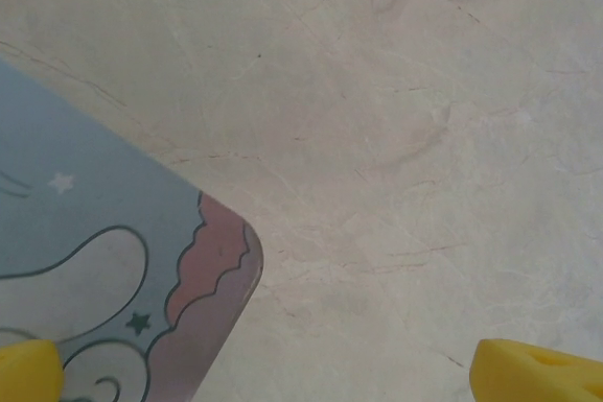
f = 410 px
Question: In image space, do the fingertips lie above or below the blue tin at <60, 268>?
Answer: below

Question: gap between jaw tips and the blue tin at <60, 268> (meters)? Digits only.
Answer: 0.056

